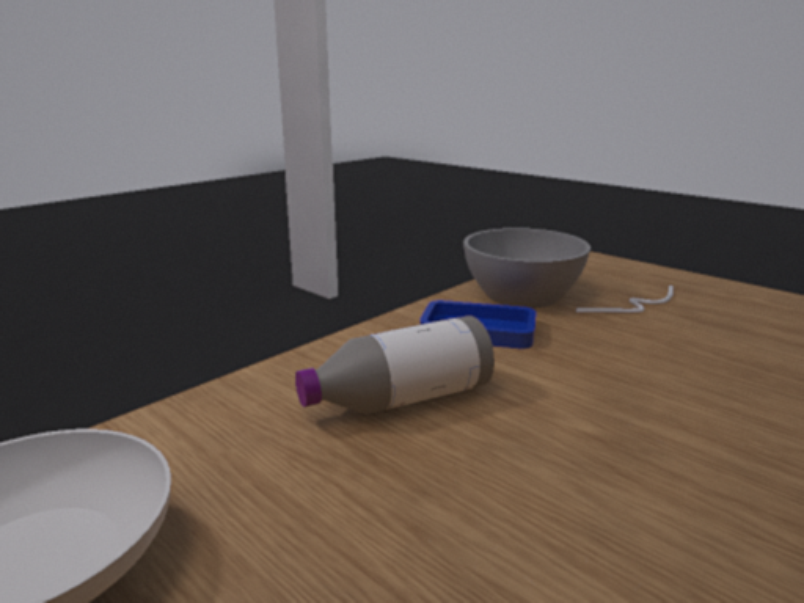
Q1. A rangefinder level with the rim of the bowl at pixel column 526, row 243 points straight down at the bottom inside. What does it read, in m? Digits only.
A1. 0.066

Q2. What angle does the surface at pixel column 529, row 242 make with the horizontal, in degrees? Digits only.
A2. 76

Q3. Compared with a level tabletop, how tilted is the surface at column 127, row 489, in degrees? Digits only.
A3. 39

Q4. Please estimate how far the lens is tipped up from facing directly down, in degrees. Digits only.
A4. 69

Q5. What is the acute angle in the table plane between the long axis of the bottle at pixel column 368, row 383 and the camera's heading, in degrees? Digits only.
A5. 64

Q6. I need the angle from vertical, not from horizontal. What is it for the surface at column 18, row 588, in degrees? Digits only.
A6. 90

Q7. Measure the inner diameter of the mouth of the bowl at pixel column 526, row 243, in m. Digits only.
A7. 0.146

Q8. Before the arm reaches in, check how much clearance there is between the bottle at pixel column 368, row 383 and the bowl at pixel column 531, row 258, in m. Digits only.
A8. 0.155

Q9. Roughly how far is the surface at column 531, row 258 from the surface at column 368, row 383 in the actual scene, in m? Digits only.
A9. 0.422

